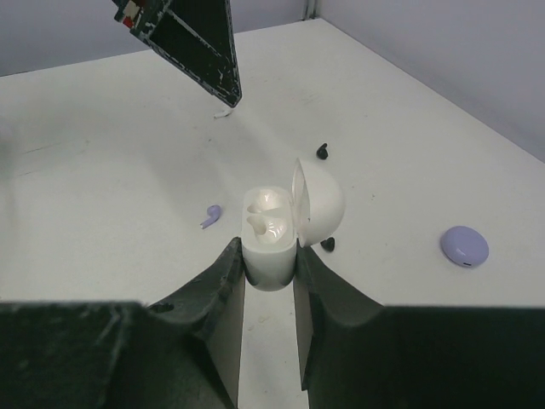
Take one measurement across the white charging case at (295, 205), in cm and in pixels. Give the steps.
Actual size ≈ 4.5 cm
Endpoints: (245, 264), (325, 171)
Size in pixels = √((325 − 245)² + (264 − 171)²) = 123 px
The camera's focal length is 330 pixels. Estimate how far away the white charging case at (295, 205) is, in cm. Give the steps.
Distance from the camera = focal length × actual size / size in pixels = 330 × 4.5 / 123 = 12.1 cm
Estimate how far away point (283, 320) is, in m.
0.31
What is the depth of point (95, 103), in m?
0.50
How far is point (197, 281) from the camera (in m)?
0.10
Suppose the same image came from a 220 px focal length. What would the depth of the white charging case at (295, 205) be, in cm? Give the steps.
Distance from the camera = focal length × actual size / size in pixels = 220 × 4.5 / 123 = 8.0 cm
